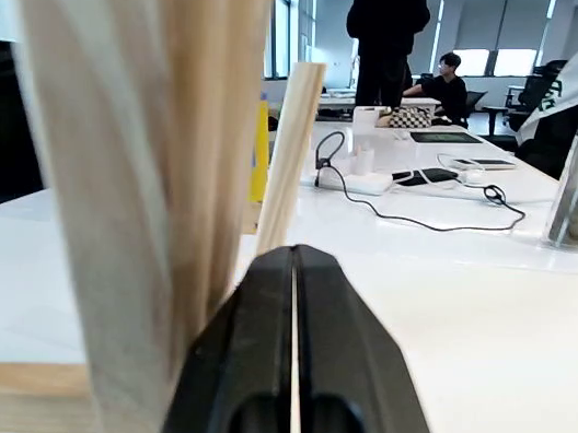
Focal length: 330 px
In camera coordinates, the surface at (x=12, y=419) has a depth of 3.8 in.
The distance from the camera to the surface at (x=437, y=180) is 31.7 in.
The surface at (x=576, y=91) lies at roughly 53.5 in from the camera.
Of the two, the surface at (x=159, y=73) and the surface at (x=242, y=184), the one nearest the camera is the surface at (x=159, y=73).
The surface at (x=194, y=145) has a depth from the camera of 2.8 in.
